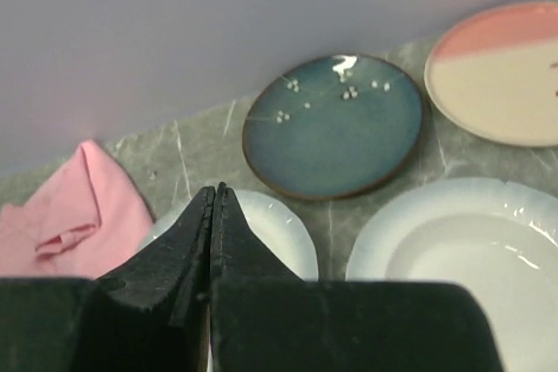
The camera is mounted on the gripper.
need width of the teal plate seen at <333, 128>
Answer in centimetres. No need to be exact. -> 21
I'd like the distance from the camera to the white plate seen at <512, 244>. Answer in centimetres. No need to be exact. -> 40
